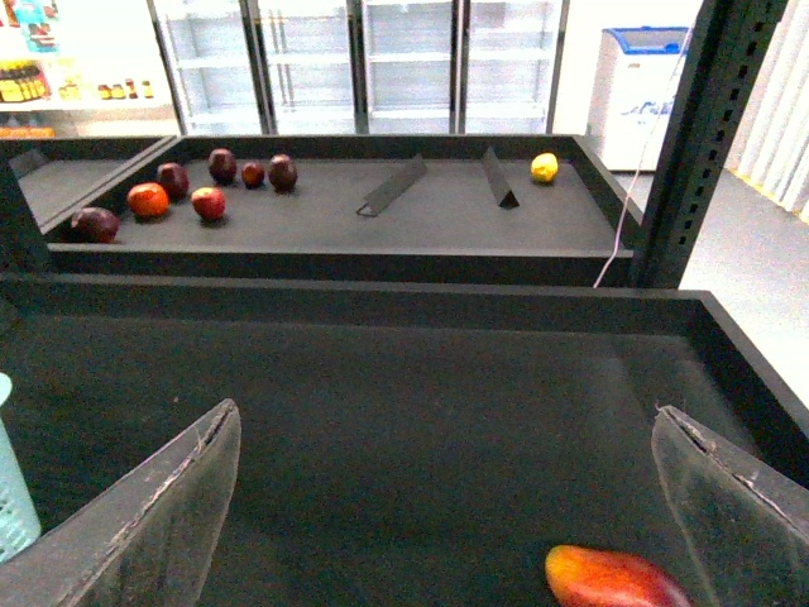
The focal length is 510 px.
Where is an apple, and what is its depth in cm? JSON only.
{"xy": [206, 199], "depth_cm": 112.5}
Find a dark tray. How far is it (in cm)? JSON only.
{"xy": [439, 433], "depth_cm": 62.8}
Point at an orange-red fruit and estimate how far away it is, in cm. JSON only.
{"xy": [585, 578], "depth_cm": 43.8}
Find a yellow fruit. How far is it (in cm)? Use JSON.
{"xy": [546, 165], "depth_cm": 129.3}
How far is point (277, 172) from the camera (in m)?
1.267
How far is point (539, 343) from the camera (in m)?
0.779
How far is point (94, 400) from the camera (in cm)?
67.9
